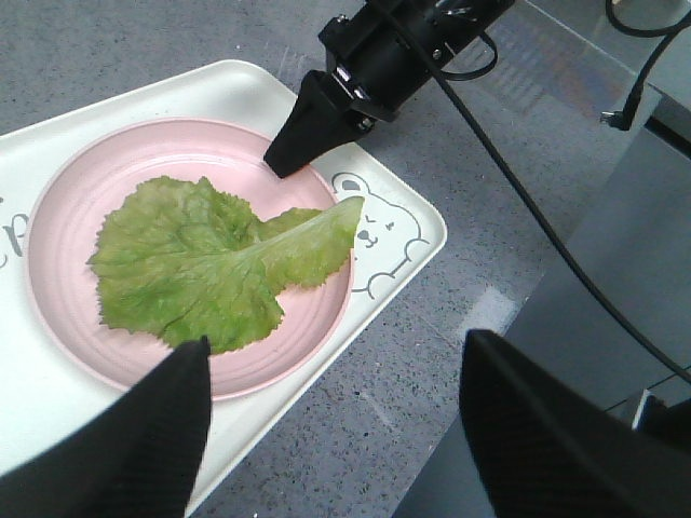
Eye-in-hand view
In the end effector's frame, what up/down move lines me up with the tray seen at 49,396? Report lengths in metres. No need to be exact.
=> 0.11 metres down
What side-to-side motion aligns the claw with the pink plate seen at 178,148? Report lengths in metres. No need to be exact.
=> 0.12 metres left
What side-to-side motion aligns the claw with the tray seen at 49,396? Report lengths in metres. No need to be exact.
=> 0.15 metres left
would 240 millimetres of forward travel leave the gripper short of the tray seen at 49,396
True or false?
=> false
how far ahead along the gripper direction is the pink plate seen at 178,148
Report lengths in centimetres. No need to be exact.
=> 32 centimetres
